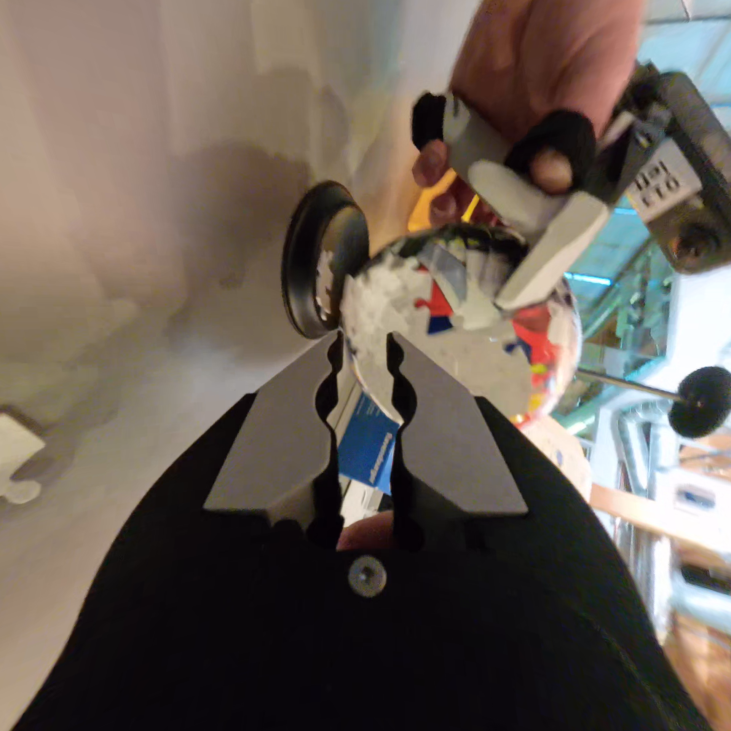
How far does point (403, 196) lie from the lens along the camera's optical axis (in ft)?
0.867

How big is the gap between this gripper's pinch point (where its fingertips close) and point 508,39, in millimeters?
165

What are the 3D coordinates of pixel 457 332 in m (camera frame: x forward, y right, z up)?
(0.130, 0.039, 0.014)

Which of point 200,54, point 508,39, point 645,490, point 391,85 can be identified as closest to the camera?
point 200,54

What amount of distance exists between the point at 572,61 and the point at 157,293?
0.196 metres

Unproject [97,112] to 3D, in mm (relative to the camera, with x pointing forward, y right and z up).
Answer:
(70, -61, 58)

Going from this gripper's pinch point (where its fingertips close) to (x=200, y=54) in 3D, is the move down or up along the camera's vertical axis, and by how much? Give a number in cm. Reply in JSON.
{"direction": "up", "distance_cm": 7.2}

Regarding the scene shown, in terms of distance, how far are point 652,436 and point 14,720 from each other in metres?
4.146

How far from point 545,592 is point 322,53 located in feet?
0.627

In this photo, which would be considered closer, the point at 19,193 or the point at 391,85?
the point at 19,193

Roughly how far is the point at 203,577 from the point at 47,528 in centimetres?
7.1

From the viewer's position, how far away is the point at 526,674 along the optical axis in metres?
0.040

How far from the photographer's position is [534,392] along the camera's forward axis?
13.1 centimetres

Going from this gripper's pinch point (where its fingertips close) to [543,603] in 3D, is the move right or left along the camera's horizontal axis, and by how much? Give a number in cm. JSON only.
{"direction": "right", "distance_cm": 2.7}

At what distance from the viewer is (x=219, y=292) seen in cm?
11.6

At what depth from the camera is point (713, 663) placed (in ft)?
7.809

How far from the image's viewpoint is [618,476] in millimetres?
3412

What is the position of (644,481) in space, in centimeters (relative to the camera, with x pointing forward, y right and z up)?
(300.9, 273.6, -113.4)

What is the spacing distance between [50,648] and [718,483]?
3.577 m

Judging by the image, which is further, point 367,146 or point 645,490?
point 645,490

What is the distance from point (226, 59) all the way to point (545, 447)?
1.737ft

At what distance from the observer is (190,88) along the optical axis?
86 mm

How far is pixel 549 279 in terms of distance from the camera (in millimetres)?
122

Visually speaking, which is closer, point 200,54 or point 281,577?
point 281,577

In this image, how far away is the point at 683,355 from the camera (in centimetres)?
277.0

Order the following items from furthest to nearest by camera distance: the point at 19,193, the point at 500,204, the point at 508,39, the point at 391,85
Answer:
the point at 391,85
the point at 508,39
the point at 500,204
the point at 19,193

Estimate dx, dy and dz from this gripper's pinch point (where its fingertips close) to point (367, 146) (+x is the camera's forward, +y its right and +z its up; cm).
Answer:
(3.3, 0.1, 11.8)
